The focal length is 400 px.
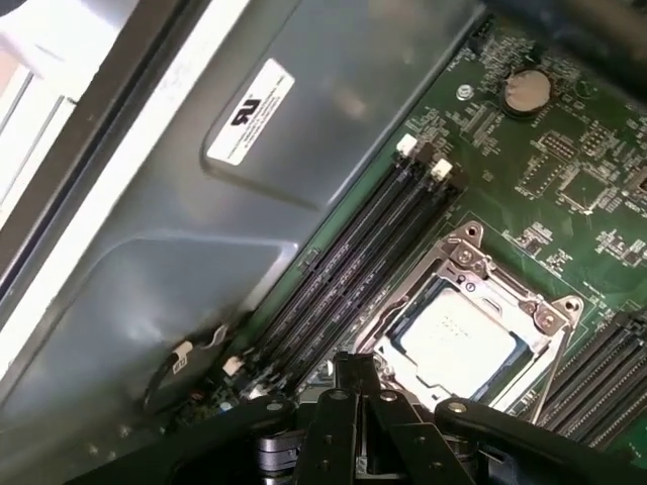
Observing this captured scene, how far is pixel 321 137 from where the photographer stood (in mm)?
153

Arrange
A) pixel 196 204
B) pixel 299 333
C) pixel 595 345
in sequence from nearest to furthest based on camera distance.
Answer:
pixel 196 204 < pixel 595 345 < pixel 299 333

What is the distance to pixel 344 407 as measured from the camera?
10.8 cm

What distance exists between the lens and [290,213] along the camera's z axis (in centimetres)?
17.8

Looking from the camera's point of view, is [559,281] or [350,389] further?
[559,281]

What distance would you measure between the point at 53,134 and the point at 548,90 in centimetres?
33.3

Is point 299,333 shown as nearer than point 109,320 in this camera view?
No

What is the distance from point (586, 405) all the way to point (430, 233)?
0.104 m

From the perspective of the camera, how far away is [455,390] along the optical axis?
7.51 inches

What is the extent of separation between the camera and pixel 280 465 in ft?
0.339

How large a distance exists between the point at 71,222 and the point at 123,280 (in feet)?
0.151

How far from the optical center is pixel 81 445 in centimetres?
16.5

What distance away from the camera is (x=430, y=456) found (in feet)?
0.270

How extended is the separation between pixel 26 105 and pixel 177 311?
0.265 m

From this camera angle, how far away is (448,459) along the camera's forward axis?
0.080 meters

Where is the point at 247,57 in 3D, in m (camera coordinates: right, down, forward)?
(-0.018, -0.044, 0.092)

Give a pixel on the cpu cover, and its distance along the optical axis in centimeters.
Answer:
(470,265), 19.1 centimeters

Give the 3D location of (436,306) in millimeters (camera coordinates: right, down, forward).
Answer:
(54, 29, 193)
